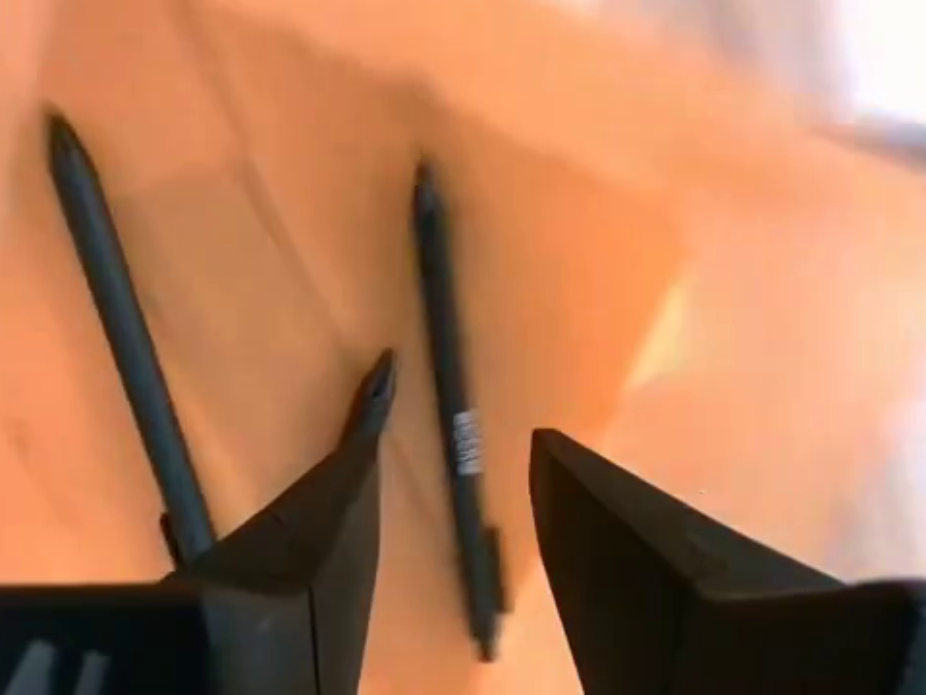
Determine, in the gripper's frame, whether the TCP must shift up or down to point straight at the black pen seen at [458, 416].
down
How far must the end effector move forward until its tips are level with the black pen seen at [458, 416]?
about 6.2 centimetres
